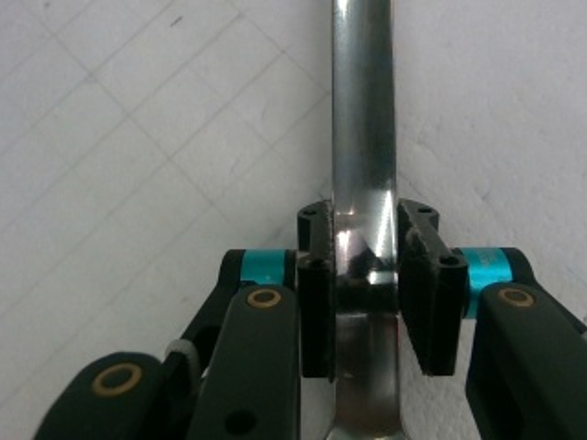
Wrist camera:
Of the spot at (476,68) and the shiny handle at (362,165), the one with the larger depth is the spot at (476,68).
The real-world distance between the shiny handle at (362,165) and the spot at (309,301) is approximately 33 millimeters.
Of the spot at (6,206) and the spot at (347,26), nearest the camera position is the spot at (347,26).
